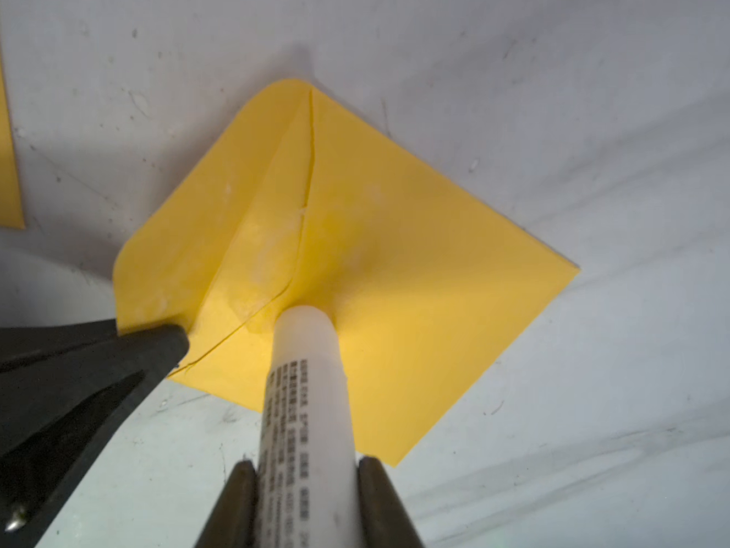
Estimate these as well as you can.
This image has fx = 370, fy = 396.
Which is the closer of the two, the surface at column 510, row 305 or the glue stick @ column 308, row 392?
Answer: glue stick @ column 308, row 392
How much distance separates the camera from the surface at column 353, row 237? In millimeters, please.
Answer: 122
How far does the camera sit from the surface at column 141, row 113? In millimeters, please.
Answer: 95
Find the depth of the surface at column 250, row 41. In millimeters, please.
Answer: 94
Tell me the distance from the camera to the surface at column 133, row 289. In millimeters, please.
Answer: 96
